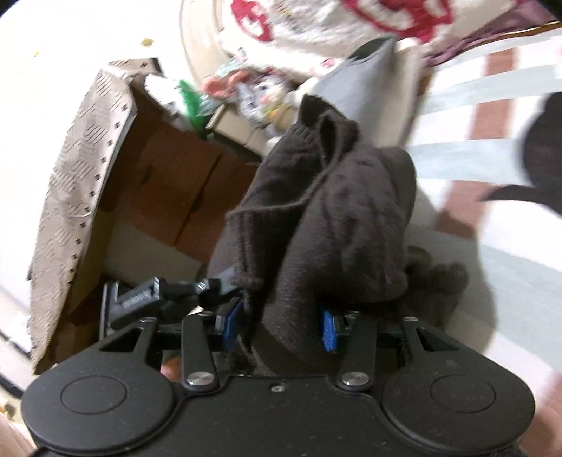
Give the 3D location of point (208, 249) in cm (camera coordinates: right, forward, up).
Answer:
(-21.3, 80.4, -0.8)

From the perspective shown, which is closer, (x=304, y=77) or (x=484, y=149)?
(x=484, y=149)

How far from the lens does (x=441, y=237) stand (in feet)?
0.802

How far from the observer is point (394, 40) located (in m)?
0.339

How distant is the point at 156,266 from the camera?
129.9 cm

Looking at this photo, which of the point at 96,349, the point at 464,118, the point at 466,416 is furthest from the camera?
the point at 464,118

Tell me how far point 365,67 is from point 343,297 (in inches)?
16.49

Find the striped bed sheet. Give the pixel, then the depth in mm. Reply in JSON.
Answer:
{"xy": [492, 281], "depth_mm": 169}

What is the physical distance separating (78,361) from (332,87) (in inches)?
20.44

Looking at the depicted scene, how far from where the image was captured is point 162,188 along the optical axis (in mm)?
726

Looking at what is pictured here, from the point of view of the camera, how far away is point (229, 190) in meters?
0.766

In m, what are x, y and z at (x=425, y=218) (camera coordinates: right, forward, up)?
(0.177, 0.279, 0.034)

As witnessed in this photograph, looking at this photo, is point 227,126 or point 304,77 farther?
point 227,126

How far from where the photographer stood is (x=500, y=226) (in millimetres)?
178

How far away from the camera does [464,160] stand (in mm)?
243

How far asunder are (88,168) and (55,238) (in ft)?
0.782

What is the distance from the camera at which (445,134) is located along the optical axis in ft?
0.943

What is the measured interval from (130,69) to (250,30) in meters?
0.428
